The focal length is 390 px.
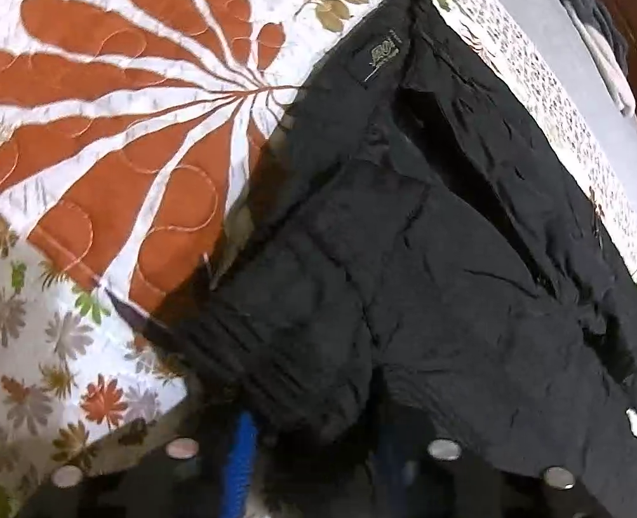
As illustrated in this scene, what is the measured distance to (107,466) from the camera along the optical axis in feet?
0.271

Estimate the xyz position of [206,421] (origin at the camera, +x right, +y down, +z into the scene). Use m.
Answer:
(-0.028, 0.040, 0.089)

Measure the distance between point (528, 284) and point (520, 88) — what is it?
313 millimetres

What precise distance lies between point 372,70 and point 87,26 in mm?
135

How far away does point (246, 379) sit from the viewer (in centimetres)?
10.2

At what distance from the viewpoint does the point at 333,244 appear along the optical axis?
12.9cm

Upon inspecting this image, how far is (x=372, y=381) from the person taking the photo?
4.63 inches

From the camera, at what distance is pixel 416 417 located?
0.091 metres

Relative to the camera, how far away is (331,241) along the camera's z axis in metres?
0.129

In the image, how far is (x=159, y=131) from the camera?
11.7 centimetres

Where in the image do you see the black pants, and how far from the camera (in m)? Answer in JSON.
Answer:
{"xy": [439, 259], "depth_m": 0.169}

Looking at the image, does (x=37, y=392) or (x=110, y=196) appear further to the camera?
(x=110, y=196)

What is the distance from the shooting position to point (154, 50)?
122 millimetres

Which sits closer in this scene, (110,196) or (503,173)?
(110,196)

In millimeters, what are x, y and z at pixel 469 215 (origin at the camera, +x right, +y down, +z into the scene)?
(76, -23, 187)

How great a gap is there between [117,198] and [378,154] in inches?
4.64

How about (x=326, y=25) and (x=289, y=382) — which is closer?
(x=289, y=382)

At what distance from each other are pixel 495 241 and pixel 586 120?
58.6cm
